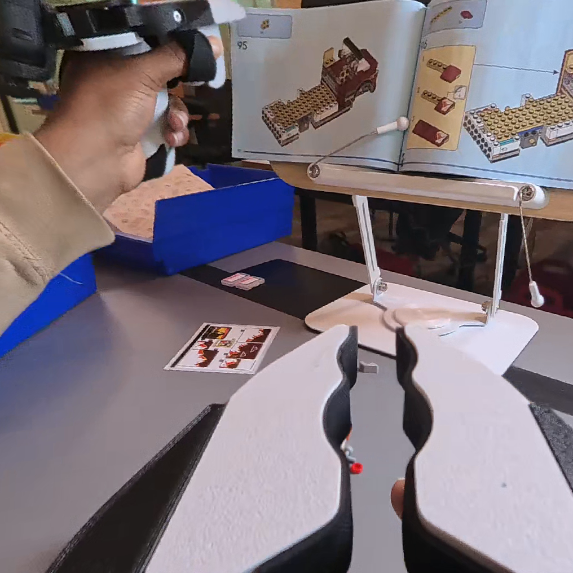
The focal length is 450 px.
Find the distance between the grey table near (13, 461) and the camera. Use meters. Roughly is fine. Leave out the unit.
0.33
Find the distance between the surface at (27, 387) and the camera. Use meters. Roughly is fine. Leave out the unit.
0.42
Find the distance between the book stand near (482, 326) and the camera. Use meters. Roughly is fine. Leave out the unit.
0.46
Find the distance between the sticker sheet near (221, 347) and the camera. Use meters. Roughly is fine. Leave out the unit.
0.47
